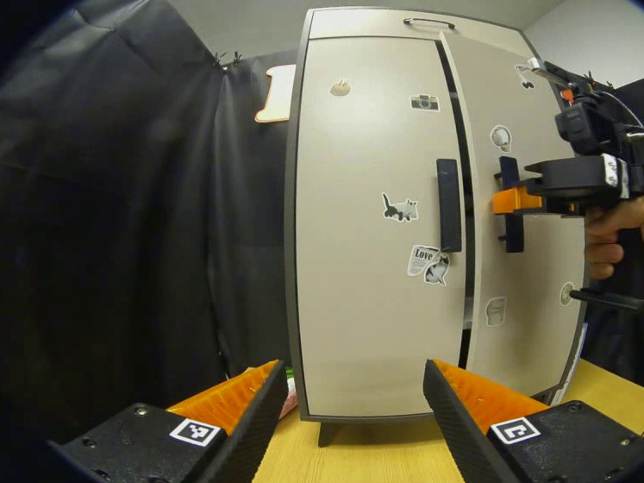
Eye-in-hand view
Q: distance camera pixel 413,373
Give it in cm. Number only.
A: 37.6
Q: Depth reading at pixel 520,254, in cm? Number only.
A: 33.3
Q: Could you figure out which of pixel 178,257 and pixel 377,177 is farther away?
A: pixel 178,257
